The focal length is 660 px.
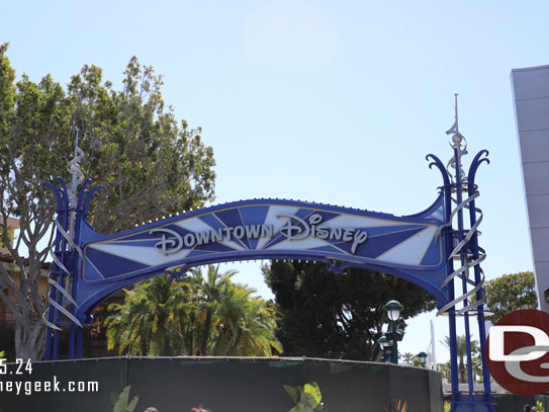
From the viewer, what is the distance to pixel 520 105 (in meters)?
19.9

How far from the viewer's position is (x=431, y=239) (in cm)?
1828

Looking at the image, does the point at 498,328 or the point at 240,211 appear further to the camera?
the point at 240,211

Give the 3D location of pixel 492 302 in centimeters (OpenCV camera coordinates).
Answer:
(2126, 935, 6427)

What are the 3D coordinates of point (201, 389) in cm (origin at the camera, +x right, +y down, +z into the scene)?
(-122, 306, 1105)

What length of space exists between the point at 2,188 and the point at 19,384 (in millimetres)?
18617

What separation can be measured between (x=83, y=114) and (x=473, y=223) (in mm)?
19513

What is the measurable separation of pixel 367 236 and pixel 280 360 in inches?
325

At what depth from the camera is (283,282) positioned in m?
44.3

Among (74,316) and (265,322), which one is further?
(265,322)

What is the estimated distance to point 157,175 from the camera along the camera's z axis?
33.8 meters

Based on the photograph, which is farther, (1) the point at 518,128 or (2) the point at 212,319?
(2) the point at 212,319

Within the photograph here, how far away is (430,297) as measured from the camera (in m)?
43.1

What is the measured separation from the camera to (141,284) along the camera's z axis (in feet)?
113

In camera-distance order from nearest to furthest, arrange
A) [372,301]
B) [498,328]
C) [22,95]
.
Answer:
[498,328] < [22,95] < [372,301]

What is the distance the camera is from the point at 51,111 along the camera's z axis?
96.2 feet

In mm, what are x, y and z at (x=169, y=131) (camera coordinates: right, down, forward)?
(-5471, -3892, 34340)

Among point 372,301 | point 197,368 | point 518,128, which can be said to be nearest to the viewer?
point 197,368

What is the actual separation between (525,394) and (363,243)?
13396 millimetres

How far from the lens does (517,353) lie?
20.8ft

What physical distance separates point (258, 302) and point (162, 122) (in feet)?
35.6

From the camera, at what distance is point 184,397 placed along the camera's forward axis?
11.0m

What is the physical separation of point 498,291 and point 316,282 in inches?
1139
